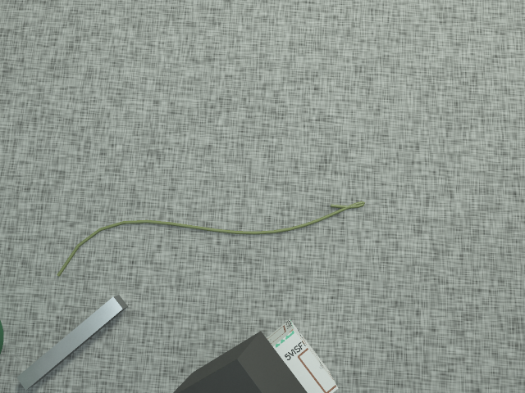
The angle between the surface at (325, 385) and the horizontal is 0 deg.
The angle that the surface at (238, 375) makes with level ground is 36 deg.
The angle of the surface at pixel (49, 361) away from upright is 90 deg.
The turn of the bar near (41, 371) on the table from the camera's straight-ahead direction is 51 deg.
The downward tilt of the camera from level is 82 deg.
